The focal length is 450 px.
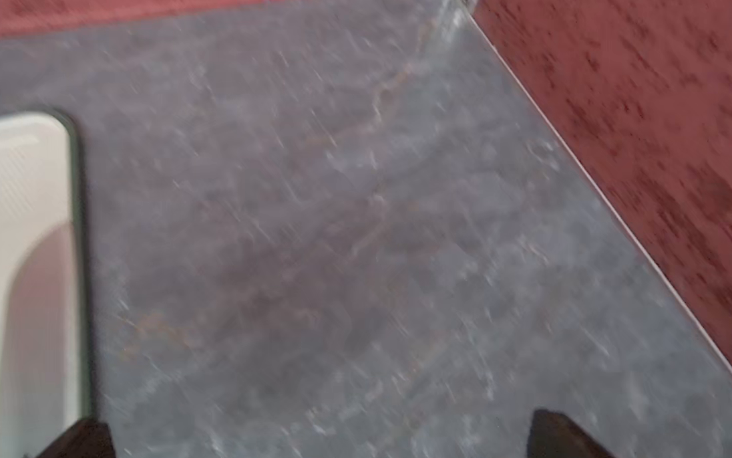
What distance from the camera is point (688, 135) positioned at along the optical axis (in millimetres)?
371

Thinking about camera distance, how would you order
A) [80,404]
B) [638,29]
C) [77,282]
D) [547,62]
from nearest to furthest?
1. [80,404]
2. [77,282]
3. [638,29]
4. [547,62]

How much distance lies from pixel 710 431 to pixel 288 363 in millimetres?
261

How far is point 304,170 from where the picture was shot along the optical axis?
0.358 m

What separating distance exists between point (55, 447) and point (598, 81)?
471 mm

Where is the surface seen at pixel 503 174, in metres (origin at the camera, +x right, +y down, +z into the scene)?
(0.111, -0.044, 0.388)

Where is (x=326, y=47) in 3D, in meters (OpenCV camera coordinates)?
(-0.041, -0.169, 0.433)

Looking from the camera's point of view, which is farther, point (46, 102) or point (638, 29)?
point (638, 29)

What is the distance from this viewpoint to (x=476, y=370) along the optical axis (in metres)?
0.304

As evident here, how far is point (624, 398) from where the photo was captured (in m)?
0.312

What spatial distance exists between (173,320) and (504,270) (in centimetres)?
23.3

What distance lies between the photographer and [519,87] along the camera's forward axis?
17.48 inches

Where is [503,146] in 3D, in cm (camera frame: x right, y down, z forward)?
(11.6, -6.8, 40.3)

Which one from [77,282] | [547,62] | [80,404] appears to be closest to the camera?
[80,404]

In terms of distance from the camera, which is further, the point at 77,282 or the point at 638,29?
the point at 638,29

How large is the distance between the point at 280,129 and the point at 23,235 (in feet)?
0.666

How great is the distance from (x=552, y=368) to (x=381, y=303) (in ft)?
0.376

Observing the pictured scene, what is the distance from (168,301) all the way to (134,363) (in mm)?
40

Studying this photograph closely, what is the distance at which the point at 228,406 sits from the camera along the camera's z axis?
10.53 inches

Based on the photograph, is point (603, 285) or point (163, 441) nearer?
point (163, 441)

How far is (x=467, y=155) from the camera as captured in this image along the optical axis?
1.286 feet

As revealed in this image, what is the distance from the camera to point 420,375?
296 mm

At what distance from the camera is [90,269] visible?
29.0 centimetres
